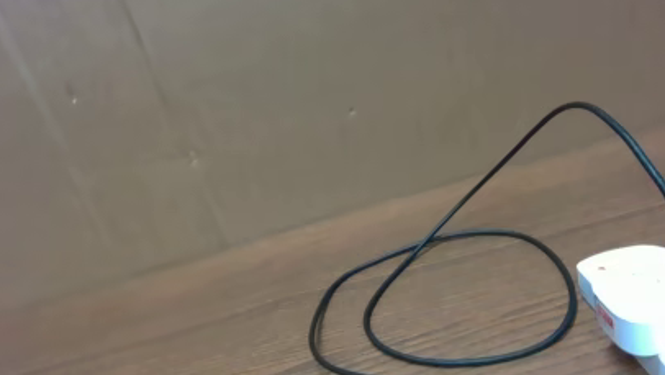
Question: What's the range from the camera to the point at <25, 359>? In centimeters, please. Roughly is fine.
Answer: Depth: 55 cm.

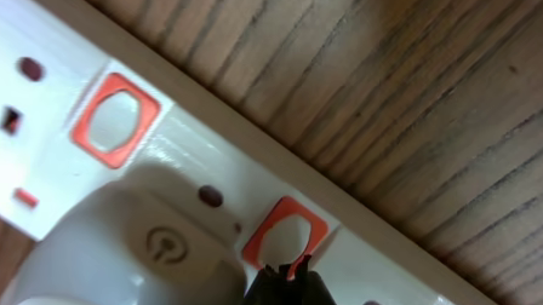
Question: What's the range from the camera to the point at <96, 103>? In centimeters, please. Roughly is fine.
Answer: Depth: 10 cm.

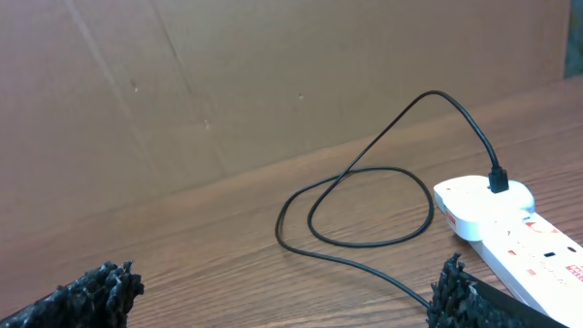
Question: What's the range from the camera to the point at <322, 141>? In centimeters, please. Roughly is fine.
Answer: Depth: 62 cm.

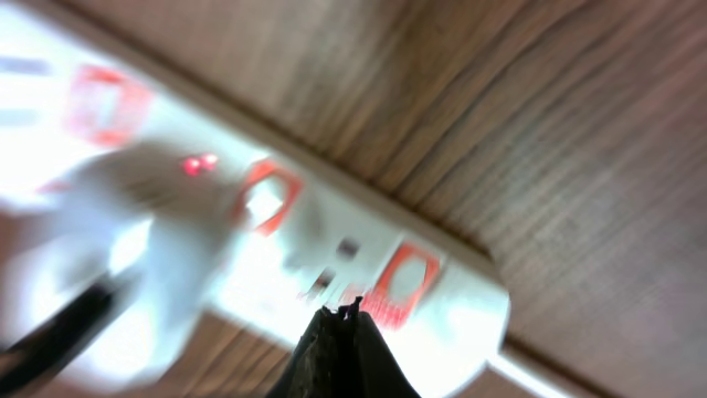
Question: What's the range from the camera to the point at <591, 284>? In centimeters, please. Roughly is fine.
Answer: Depth: 14 cm.

